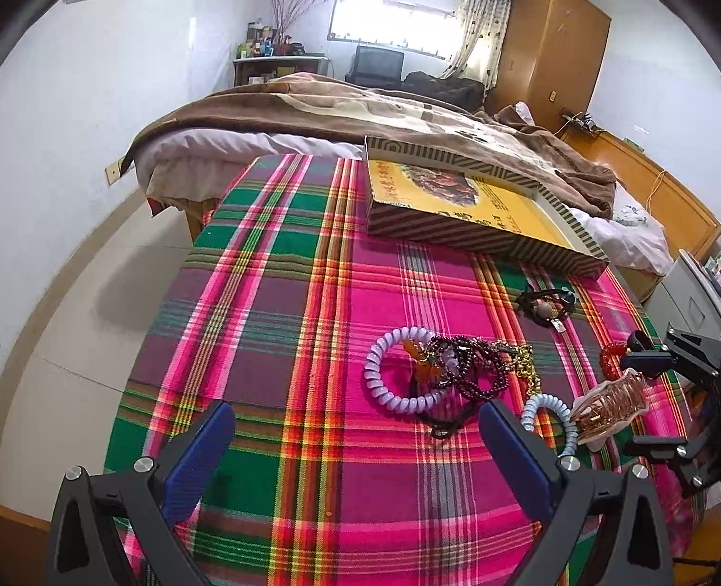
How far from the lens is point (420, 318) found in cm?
20.6

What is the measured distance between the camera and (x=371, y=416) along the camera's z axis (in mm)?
149

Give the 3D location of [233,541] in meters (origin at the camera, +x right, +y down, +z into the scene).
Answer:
(-0.059, 0.113, 0.088)

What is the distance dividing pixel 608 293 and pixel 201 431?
1.485 feet

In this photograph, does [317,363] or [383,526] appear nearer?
[383,526]

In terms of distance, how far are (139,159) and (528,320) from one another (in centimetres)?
84.5

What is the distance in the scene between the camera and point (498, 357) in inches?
6.95

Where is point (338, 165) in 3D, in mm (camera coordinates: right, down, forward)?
(-31, -181, 387)

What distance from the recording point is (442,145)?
2.488 ft

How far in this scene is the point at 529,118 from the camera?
1558mm

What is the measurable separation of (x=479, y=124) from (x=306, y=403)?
1805mm

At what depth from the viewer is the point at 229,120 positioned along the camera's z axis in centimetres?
53.8

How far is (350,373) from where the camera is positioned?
0.167 m

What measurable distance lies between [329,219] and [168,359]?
0.195 meters

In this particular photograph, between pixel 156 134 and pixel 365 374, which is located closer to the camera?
pixel 365 374

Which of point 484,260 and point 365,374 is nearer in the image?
point 365,374

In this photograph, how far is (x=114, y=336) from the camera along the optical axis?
662 millimetres

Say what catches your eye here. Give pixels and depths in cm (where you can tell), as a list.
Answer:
- lilac coil bracelet (400,371)
- plaid cloth (276,316): 18.7 cm
